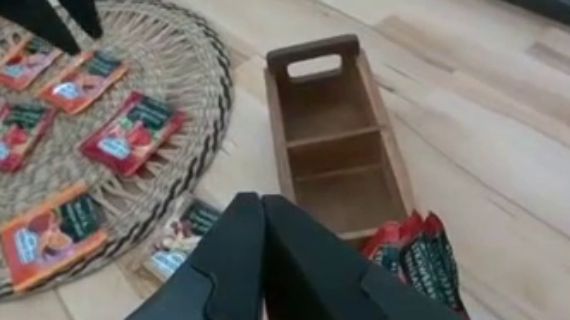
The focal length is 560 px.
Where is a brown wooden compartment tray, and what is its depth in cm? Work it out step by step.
Pixel: (336, 150)
Edges: (277, 161), (388, 124)
Span in pixels = √((388 − 277)² + (161 − 124)²) = 117 px
Physical span ≈ 7.7 cm
Depth = focal length × physical span / span in pixels = 560 × 7.7 / 117 = 36.9 cm
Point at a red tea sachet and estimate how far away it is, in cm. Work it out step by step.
Pixel: (123, 145)
Edges: (103, 164), (163, 102)
Span in pixels = √((163 − 103)² + (164 − 102)²) = 86 px
Physical span ≈ 7.6 cm
Depth = focal length × physical span / span in pixels = 560 × 7.6 / 86 = 49.5 cm
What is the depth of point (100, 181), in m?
0.456
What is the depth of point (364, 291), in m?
0.067
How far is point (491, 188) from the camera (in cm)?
37.5
